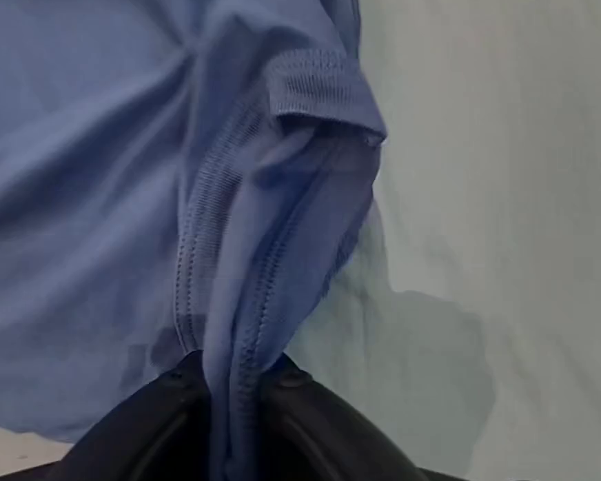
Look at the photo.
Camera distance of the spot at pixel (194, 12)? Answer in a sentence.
The z-distance from the camera to the spot at pixel (194, 12) is 15.8 cm.
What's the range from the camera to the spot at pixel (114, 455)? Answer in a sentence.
As far as I can tell, the spot at pixel (114, 455) is 6.2 cm from the camera.
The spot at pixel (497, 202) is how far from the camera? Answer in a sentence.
The spot at pixel (497, 202) lies at roughly 15.8 cm from the camera.
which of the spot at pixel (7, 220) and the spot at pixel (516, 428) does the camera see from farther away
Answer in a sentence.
Checking the spot at pixel (7, 220) against the spot at pixel (516, 428), the farther from the camera turns out to be the spot at pixel (516, 428).
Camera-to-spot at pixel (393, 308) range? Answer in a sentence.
From the viewpoint of this photo, the spot at pixel (393, 308) is 15.2 cm away.
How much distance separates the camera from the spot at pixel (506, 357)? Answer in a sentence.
The distance from the camera to the spot at pixel (506, 357) comes out to 15.2 cm.
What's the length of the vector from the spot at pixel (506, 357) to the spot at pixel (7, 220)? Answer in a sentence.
From the spot at pixel (506, 357) to the spot at pixel (7, 220) it is 21.6 cm.
